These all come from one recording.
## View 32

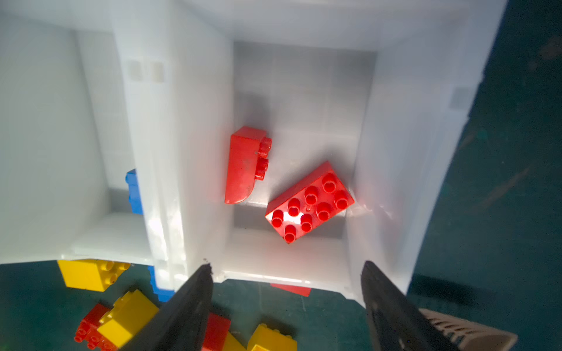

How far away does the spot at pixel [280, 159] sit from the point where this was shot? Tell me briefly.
The depth of the spot at pixel [280, 159] is 6.4 inches.

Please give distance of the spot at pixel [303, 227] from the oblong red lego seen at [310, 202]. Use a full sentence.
Taking depth into account, the spot at pixel [303, 227] and the oblong red lego seen at [310, 202] are 0.8 inches apart.

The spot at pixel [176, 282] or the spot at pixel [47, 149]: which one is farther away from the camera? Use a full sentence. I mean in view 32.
Between the spot at pixel [47, 149] and the spot at pixel [176, 282], the one that lies farther from the camera is the spot at pixel [47, 149].

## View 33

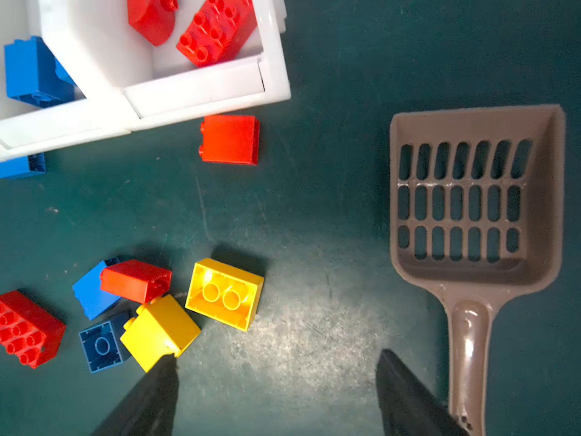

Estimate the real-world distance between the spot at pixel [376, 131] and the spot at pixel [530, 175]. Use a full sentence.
From the spot at pixel [376, 131] to the spot at pixel [530, 175] it is 3.7 inches.

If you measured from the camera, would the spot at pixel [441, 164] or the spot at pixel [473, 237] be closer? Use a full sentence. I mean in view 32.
When the spot at pixel [441, 164] and the spot at pixel [473, 237] are compared by distance to the camera, the closer is the spot at pixel [441, 164].

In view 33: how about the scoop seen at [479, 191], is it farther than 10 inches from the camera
nope

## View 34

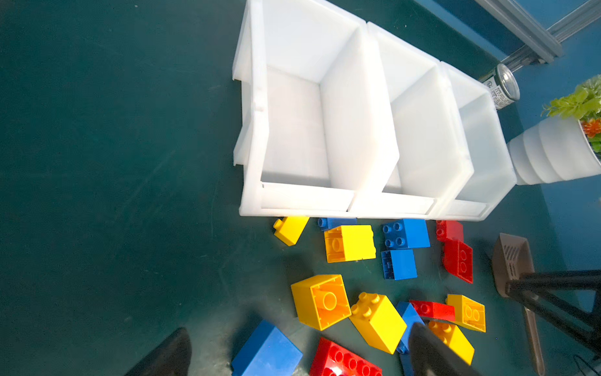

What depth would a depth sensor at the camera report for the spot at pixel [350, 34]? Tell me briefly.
The spot at pixel [350, 34] sits 9.3 inches from the camera.

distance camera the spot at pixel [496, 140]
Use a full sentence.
Along the camera's viewing axis, the spot at pixel [496, 140] is 12.4 inches out.

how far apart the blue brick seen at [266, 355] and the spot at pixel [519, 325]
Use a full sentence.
The spot at pixel [519, 325] lies at a distance from the blue brick seen at [266, 355] of about 17.6 inches.

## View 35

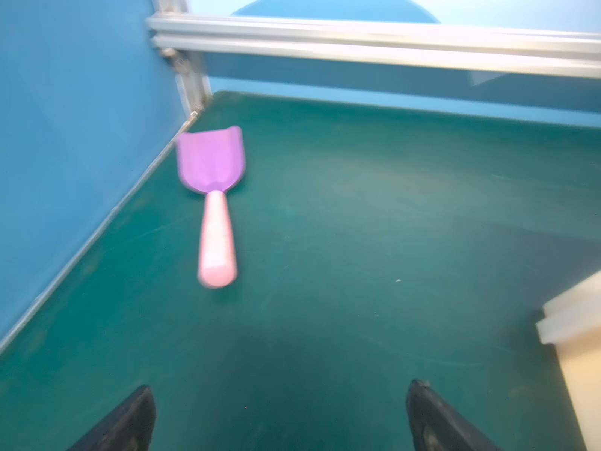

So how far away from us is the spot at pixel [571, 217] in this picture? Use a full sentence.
The picture puts the spot at pixel [571, 217] at a depth of 10.4 inches.

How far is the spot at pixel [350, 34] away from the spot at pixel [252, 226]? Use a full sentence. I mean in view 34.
The vector from the spot at pixel [350, 34] to the spot at pixel [252, 226] has a length of 8.1 inches.

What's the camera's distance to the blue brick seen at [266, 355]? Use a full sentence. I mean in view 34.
The scene depth at the blue brick seen at [266, 355] is 5.8 inches.

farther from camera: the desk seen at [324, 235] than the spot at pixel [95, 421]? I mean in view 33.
nope

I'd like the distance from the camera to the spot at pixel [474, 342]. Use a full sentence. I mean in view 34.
Relative to the camera, the spot at pixel [474, 342] sits at a depth of 11.4 inches.

